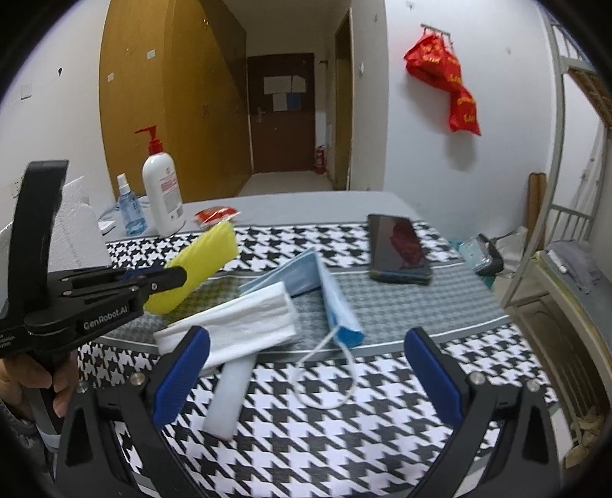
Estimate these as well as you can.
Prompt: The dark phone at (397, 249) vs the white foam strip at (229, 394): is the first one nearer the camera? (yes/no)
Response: no

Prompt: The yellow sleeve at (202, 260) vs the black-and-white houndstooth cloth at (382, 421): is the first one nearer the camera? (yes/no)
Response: no

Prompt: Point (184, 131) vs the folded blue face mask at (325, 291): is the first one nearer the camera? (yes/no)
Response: no

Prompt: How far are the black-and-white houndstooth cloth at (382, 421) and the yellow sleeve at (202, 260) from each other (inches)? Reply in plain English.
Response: The direct distance between the black-and-white houndstooth cloth at (382, 421) and the yellow sleeve at (202, 260) works out to 8 in.

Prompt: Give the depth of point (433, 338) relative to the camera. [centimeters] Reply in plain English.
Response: The distance from the camera to point (433, 338) is 19 cm.

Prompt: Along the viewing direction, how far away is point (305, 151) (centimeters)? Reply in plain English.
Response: Point (305, 151) has a depth from the camera of 354 cm.

